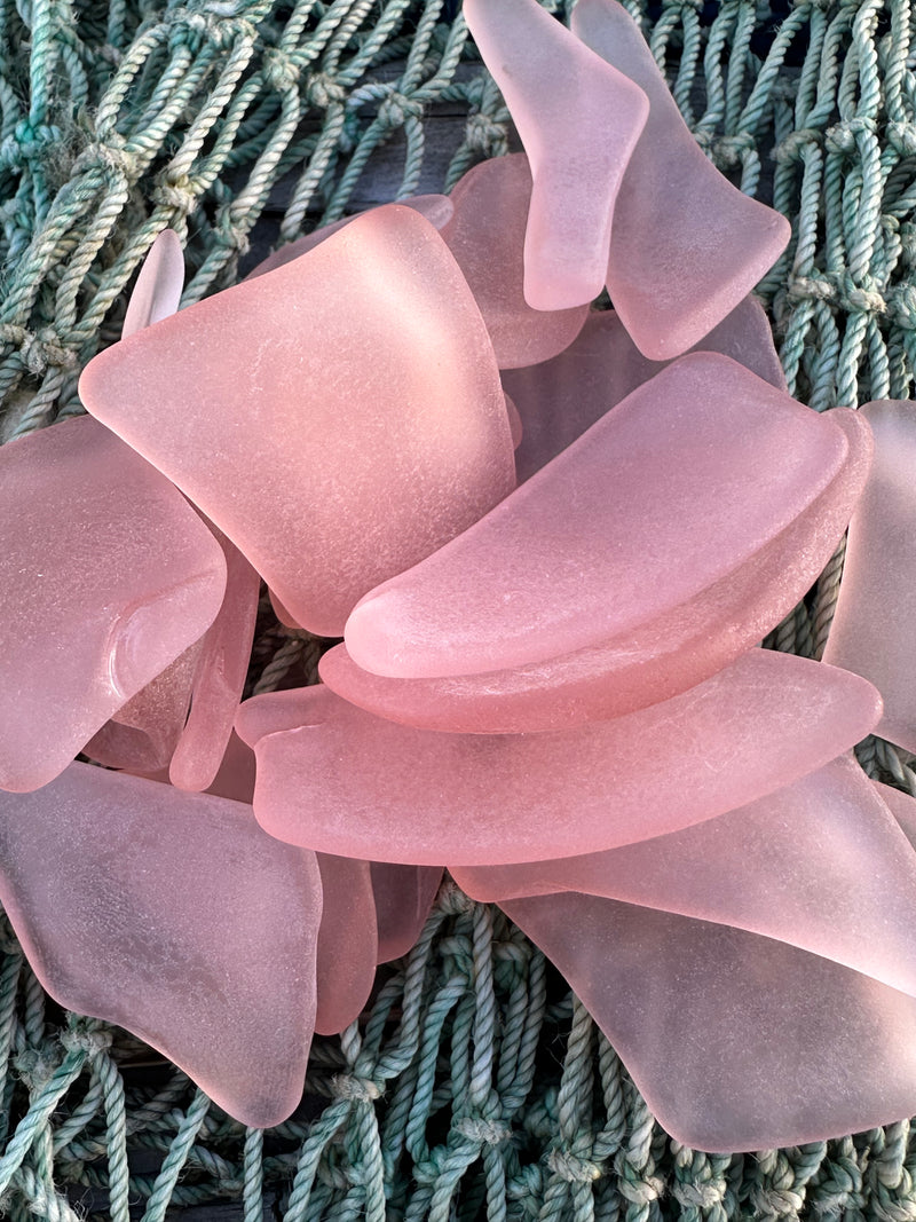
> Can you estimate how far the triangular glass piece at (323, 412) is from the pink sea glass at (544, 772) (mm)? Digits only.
49
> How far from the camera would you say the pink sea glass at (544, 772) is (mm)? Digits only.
209
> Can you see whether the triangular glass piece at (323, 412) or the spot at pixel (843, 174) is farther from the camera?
spot at pixel (843, 174)
